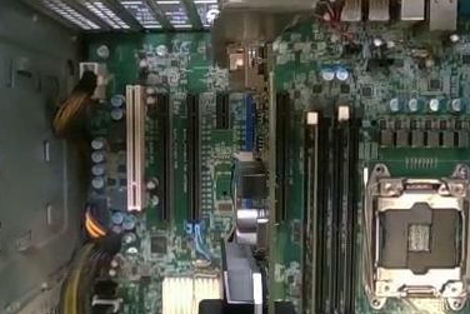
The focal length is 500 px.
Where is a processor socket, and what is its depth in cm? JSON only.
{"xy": [420, 218], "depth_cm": 33.8}
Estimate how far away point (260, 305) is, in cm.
15.1
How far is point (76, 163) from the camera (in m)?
0.340
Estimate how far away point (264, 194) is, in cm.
17.9
